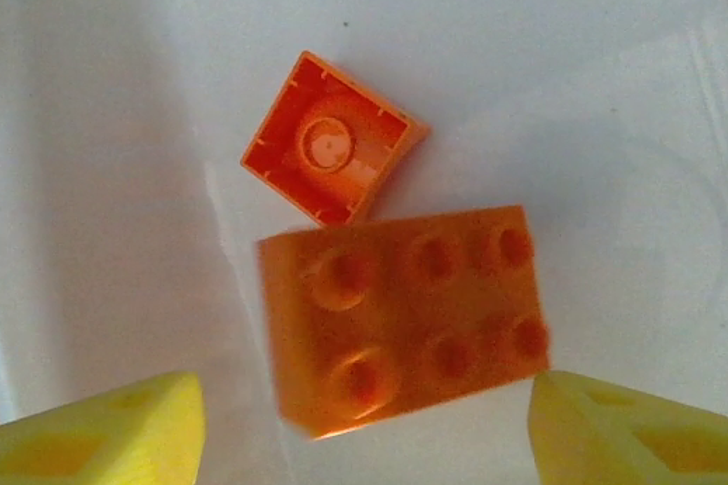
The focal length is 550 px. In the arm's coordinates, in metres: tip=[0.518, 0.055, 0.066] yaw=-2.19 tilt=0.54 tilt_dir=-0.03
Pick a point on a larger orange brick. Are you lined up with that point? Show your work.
Larger orange brick: at (404, 317)
Spot straight below the gripper: (379, 381)
Gap right in the image ≈ 0.003 m
Gap up in the image ≈ 0.011 m
Image right, in the arm's axes = (cos(yaw), sin(yaw)) = (cos(-2.19), sin(-2.19)) = (-0.580, -0.814)
Image up, in the arm's axes = (-sin(yaw), cos(yaw)) = (0.814, -0.580)
Move = gap right * image right + gap up * image up = 0.003 * (-0.580, -0.814) + 0.011 * (0.814, -0.580) = (0.007, -0.009) m
New position = tip + move = (0.518, 0.055) + (0.007, -0.009) = (0.525, 0.046) m
Length of the move = sqrt(0.007^2 + (-0.009)^2) = 0.011 m
Lined up (within 0.02 m)? 0.011 < 0.02, so yes
